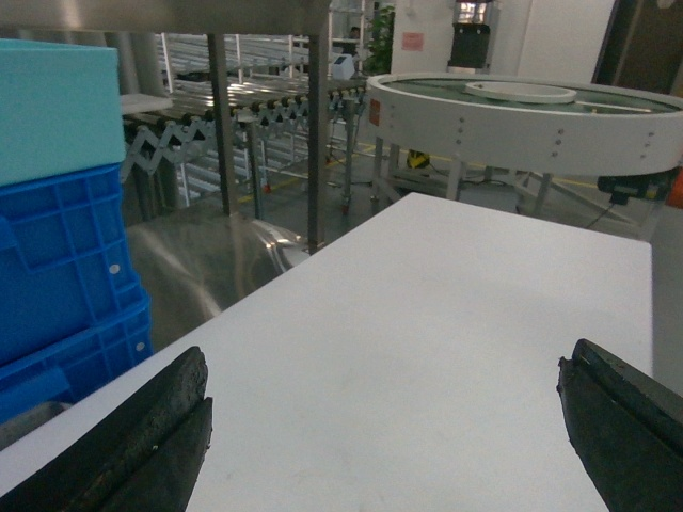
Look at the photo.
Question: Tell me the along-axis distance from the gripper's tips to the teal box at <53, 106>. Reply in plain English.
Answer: Looking down the gripper's axis, the fingertips are behind the teal box at <53, 106> by 30.3 cm.

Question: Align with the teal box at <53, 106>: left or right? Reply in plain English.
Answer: In the photo, the teal box at <53, 106> is found to the left of the gripper.

